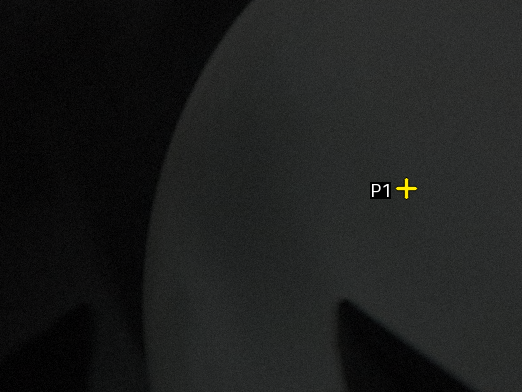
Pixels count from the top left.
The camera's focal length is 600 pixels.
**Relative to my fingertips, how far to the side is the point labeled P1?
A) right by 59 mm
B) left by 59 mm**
A

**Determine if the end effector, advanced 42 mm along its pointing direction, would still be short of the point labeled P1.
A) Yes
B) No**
A

